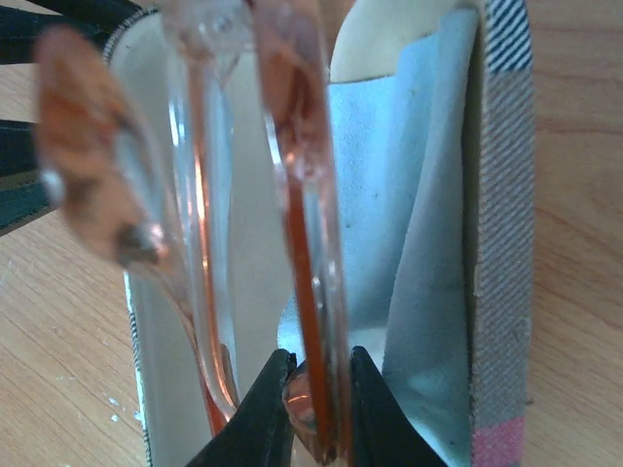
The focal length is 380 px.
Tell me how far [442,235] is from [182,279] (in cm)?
9.4

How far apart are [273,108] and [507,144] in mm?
71

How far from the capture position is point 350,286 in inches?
4.38

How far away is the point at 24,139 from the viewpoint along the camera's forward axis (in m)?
0.09

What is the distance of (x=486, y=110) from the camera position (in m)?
0.07

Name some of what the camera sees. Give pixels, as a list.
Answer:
- sunglasses [302,243]

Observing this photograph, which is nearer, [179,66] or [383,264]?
[383,264]

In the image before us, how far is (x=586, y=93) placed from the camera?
0.09m

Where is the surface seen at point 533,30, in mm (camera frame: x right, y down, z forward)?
(57, -51, 96)

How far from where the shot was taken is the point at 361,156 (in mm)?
106

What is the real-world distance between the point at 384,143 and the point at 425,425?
0.237ft

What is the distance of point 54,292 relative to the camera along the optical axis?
18.5 cm

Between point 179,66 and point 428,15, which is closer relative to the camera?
point 428,15

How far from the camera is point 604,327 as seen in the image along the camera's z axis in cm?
10.1

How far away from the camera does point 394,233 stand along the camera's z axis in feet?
0.34

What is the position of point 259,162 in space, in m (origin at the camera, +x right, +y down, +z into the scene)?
(-0.017, -0.023, 0.127)

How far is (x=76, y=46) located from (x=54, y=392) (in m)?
0.17
